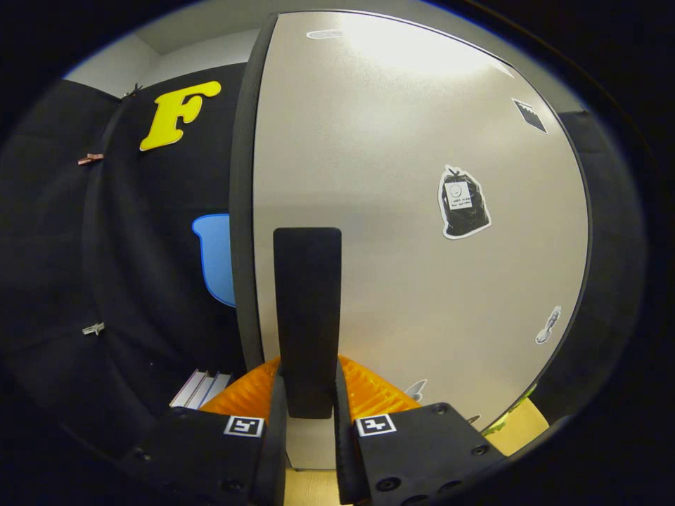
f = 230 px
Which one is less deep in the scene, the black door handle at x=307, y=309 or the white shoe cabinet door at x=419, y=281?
The black door handle, by the look of it.
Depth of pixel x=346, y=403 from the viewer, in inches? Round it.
Approximately 3 inches.
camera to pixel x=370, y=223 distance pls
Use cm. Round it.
It's 13 centimetres away.
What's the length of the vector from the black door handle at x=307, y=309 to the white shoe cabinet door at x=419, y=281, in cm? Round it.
Best guess: 7 centimetres.
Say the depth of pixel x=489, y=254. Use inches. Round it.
It's 5 inches away.
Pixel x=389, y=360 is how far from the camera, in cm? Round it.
About 14 centimetres from the camera.
